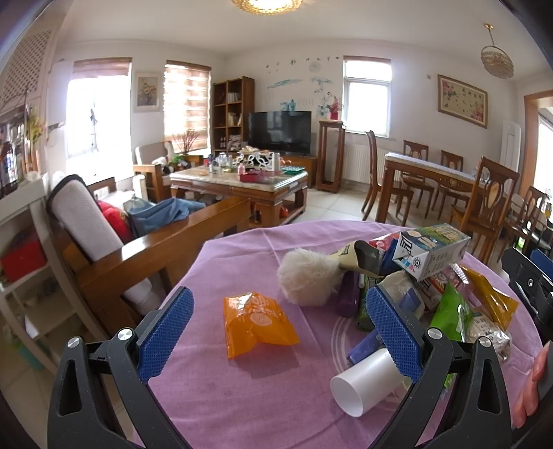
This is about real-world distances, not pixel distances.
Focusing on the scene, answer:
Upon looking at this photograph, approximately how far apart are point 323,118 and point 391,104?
3.803 ft

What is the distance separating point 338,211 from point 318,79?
2.342 meters

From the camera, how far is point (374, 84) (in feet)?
8.303

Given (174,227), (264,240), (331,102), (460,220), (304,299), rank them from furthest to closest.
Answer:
(331,102) → (460,220) → (174,227) → (264,240) → (304,299)

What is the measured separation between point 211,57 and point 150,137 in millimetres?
2193

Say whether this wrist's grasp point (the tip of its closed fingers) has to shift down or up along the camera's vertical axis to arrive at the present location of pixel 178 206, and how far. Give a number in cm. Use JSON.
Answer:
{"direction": "up", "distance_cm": 13.9}

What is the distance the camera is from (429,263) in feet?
0.624

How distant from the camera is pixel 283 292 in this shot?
0.246 meters

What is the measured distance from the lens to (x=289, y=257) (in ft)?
0.801

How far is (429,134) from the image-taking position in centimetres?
236.4

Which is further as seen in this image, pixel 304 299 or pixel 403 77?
pixel 403 77

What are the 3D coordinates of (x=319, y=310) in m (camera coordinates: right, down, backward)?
(0.047, 0.091, -0.230)

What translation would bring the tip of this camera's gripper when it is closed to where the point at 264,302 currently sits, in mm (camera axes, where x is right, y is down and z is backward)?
(-14, 39, -83)

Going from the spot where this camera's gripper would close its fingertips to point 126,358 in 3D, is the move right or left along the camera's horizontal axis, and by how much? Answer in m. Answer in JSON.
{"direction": "left", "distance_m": 0.049}

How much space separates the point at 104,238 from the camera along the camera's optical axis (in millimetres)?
545

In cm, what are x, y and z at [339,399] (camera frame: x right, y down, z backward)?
(4.9, 13.5, -12.7)

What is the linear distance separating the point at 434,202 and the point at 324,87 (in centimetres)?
248.9

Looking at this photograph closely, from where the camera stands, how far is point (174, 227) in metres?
0.772

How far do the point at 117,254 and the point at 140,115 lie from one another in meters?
3.082

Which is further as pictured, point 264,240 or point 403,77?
point 403,77

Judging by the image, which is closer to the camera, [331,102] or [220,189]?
[220,189]

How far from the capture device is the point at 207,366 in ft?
0.522

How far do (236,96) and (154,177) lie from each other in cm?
224.8

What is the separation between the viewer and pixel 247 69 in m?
3.318

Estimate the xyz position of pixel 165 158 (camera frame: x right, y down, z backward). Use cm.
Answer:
(-159.6, -104.0, -260.1)

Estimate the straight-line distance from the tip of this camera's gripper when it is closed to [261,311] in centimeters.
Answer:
8.5

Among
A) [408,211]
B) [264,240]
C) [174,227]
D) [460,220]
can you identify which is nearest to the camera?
[264,240]
